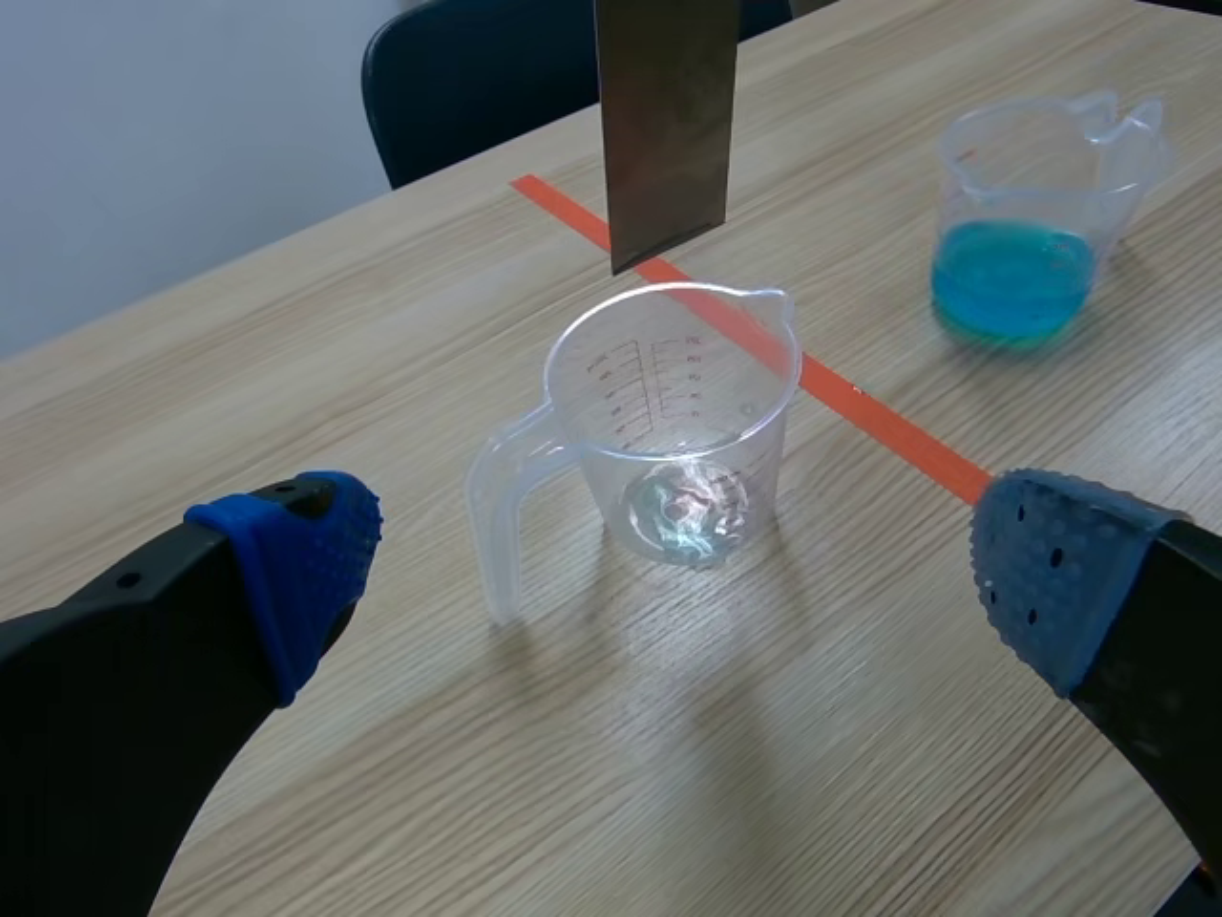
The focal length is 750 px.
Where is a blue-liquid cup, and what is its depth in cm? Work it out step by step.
Pixel: (1051, 176)
Edges: (1042, 337), (1057, 100)
Size in the image = √((1057 − 1042)² + (337 − 100)²) = 237 px
True size ≈ 11.5 cm
Distance from the camera = focal length × true size / size in the image = 750 × 11.5 / 237 = 36.4 cm
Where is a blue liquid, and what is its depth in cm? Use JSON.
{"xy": [1012, 277], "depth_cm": 35.8}
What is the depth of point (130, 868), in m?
0.076
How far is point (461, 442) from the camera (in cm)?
39.4
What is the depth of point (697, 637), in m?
0.302
